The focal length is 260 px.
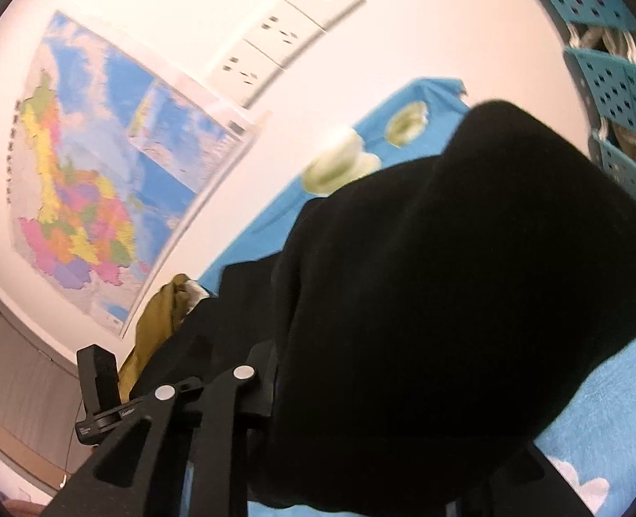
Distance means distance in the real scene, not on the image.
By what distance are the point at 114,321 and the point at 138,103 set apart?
29.68 inches

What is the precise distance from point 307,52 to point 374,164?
200mm

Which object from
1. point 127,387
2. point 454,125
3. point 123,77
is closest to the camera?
point 454,125

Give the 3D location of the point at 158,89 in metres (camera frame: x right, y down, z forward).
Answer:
(-0.259, -0.274, 0.306)

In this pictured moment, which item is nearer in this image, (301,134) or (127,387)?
(301,134)

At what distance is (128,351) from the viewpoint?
2.795ft

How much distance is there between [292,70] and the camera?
0.311m

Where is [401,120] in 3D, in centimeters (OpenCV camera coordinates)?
(12.4, -20.6, 34.1)

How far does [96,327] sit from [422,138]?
121.0cm

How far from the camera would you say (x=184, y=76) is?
30.0cm

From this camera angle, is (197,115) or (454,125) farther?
(197,115)

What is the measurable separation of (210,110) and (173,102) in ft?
0.234

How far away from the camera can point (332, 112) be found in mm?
355

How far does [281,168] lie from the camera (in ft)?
1.358

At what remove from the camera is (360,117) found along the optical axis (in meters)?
0.358

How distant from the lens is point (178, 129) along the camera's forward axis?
357 millimetres

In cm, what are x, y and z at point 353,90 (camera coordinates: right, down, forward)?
(5.2, -24.7, 33.2)

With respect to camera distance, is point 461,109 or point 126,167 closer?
point 461,109

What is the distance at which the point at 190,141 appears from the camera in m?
0.373

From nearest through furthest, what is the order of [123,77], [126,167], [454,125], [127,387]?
1. [454,125]
2. [123,77]
3. [126,167]
4. [127,387]

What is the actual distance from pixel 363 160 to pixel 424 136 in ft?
0.394

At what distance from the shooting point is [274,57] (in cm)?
29.4

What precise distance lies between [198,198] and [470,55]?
539 millimetres
